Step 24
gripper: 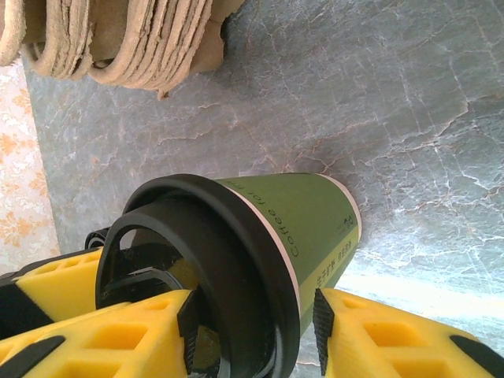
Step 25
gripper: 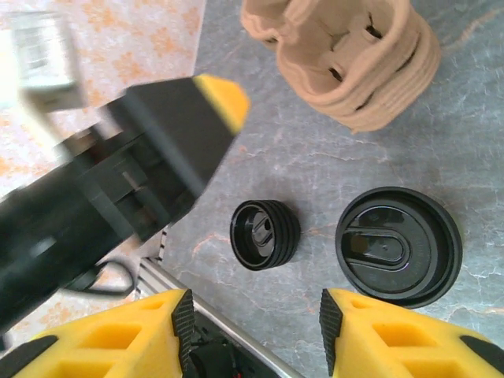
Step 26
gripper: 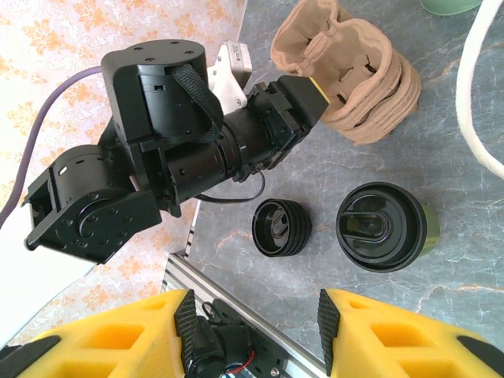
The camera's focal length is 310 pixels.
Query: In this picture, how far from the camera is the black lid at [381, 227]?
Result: 0.291 m
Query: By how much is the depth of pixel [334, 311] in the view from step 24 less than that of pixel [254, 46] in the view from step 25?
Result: 0.414 m
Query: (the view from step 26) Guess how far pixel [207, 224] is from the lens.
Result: 0.685 m
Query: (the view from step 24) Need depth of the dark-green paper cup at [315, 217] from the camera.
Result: 0.126 m
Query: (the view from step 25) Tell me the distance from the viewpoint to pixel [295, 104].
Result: 0.428 m
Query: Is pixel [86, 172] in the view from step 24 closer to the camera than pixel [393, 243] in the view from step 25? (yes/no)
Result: no
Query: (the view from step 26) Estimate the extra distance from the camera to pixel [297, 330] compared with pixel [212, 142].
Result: 0.235 m
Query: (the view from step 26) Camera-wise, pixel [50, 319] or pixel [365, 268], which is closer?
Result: pixel [365, 268]
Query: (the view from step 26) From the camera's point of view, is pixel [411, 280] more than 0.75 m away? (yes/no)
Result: no
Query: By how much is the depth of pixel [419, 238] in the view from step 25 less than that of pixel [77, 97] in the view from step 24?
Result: 0.163 m
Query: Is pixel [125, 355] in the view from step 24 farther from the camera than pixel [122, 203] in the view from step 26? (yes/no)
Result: no
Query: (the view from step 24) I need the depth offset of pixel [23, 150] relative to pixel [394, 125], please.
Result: 0.361 m
